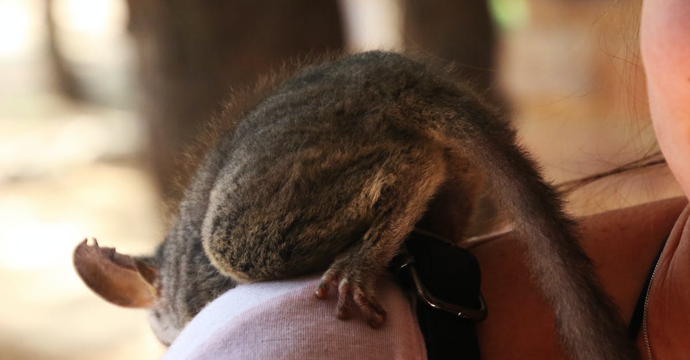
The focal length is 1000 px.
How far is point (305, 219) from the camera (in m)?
0.454
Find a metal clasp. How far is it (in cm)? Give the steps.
Pixel: (430, 298)
Edge pixels: (395, 262), (479, 321)
Apparent size = √((479 - 395)² + (321 - 262)²) = 103 px
Actual size ≈ 4.3 cm
Depth = focal length × actual size / apparent size = 1000 × 4.3 / 103 = 41.7 cm
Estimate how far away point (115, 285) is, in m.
0.543
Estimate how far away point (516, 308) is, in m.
0.461
